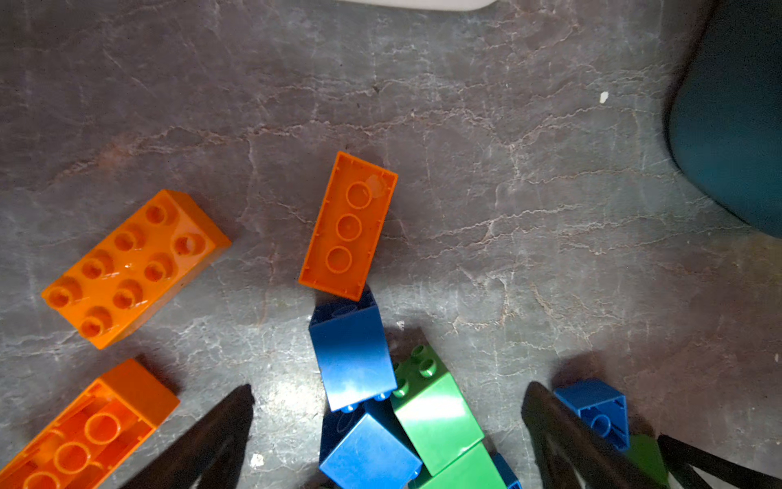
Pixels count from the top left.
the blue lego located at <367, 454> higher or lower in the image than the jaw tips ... lower
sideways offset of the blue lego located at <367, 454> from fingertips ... left: 0.8 cm
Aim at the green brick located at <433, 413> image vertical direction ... down
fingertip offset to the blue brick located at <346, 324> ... left: 1.7 cm; up: 0.2 cm; forward: 3.4 cm
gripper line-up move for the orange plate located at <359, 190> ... left: 1.3 cm; up: 4.7 cm
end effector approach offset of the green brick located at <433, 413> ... 2.2 cm
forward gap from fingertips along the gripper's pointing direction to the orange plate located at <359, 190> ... 7.5 cm
